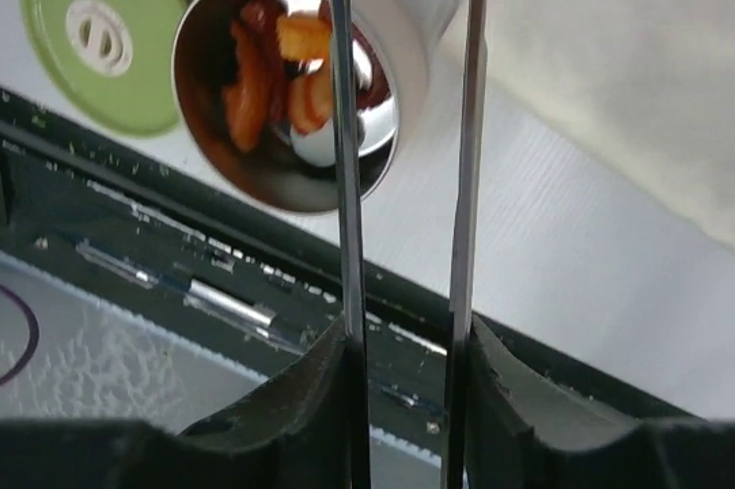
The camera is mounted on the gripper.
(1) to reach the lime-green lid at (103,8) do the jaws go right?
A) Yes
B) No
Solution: B) No
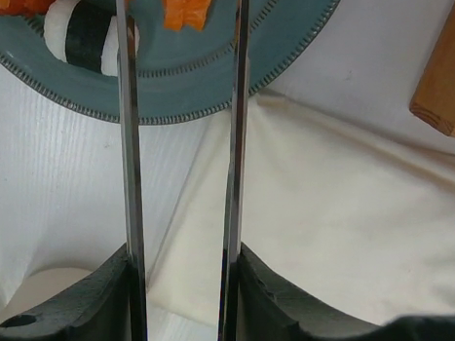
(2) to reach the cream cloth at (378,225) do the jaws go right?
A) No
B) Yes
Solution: B) Yes
